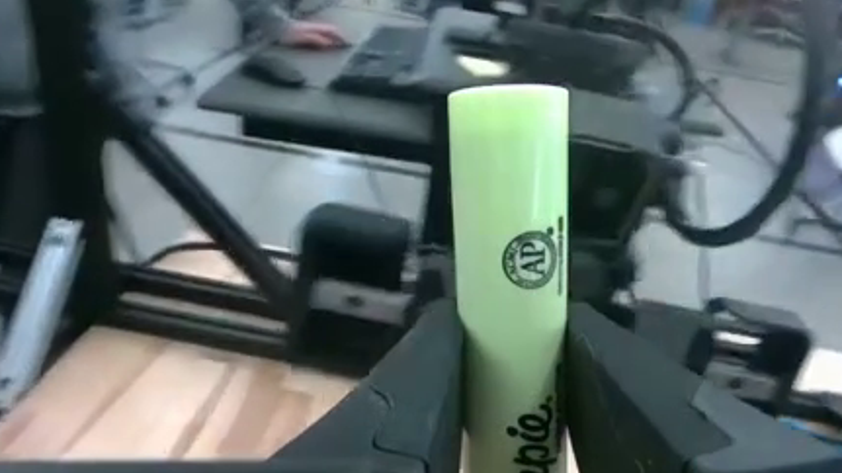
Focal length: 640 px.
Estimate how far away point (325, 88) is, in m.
1.04
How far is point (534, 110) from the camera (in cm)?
8.8
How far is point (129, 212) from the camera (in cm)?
56.4
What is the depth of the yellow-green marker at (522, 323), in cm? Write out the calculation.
Real size ≈ 1.5 cm
Edges: (463, 323), (563, 323)
Apparent size = 563 − 463 = 100 px
Distance = focal length × real size / apparent size = 640 × 1.5 / 100 = 9.6 cm
